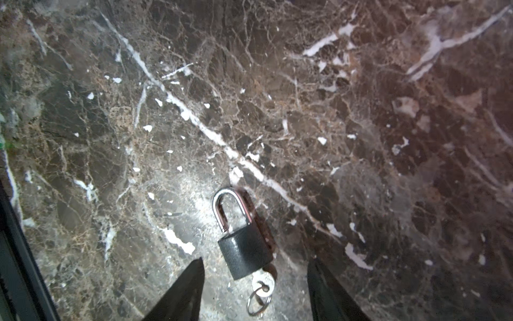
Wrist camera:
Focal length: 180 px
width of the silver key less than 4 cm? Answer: yes
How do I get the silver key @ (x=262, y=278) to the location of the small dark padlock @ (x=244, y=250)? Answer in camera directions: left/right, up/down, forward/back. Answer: 1.3 cm to the left, 2.3 cm up, 0.9 cm back
